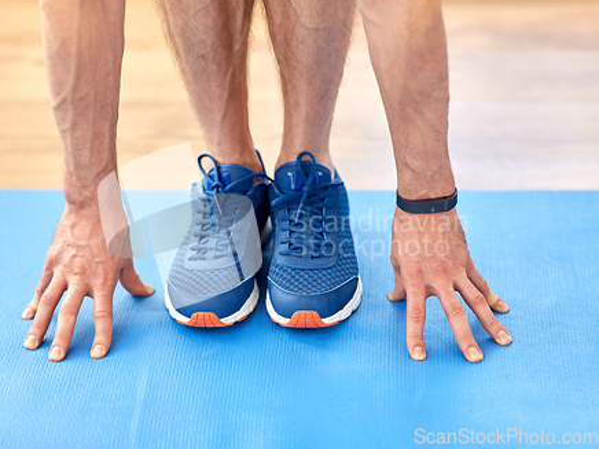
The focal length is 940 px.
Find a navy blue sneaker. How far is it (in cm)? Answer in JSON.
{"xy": [311, 247], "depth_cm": 106.9}
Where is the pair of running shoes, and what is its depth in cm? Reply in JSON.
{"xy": [242, 235], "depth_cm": 110.7}
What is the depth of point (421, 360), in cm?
98.7
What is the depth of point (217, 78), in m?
1.13
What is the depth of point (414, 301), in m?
1.00
